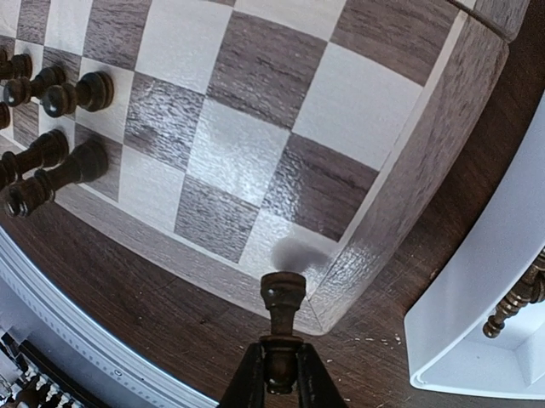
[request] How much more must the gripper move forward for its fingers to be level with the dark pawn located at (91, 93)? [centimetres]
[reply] About 3.3 cm
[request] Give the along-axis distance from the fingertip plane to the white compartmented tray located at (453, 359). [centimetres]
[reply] About 1.5 cm
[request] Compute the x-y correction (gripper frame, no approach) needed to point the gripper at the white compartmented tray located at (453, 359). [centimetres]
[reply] 9.6 cm to the right, then 4.3 cm down
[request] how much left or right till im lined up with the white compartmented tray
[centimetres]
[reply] 9.6 cm to the right
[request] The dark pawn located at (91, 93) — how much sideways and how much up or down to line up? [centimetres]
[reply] 7.1 cm to the left, then 8.9 cm up
